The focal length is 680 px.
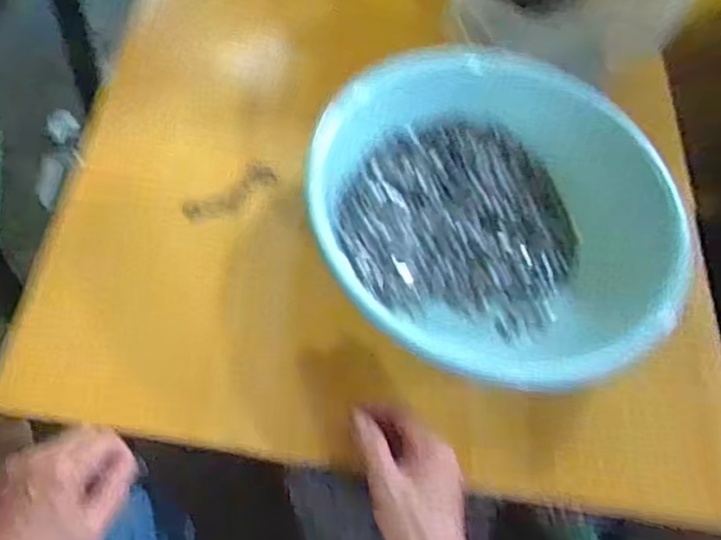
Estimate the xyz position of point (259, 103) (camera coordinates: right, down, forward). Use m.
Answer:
(-0.104, -0.171, 0.676)

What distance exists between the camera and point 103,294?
0.558 metres

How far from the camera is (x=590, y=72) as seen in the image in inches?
29.93

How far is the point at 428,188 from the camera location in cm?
63.6

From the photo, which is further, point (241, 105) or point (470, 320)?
point (241, 105)

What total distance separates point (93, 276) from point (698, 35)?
76.3 centimetres

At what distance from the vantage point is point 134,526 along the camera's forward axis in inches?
20.10

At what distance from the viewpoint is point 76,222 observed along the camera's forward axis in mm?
576

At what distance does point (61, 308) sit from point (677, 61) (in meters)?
0.776

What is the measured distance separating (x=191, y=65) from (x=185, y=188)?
6.03 inches

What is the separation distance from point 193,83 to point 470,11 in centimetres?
31.9

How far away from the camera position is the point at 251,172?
62.0 centimetres

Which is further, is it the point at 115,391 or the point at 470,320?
the point at 470,320

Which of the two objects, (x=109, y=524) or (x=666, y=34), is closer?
(x=109, y=524)

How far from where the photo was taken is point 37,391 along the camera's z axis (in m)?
0.522

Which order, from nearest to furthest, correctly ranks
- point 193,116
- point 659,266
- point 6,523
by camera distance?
1. point 6,523
2. point 659,266
3. point 193,116

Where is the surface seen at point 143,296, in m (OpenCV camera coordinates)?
(-0.185, 0.022, 0.563)

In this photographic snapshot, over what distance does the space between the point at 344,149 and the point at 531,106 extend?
219 mm

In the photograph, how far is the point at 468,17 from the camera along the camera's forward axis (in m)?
0.747

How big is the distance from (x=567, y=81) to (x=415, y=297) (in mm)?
272

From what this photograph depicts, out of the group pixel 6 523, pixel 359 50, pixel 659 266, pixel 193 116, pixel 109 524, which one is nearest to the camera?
pixel 6 523

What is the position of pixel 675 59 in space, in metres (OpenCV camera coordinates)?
(0.393, -0.266, 0.870)

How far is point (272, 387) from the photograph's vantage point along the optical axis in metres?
0.547
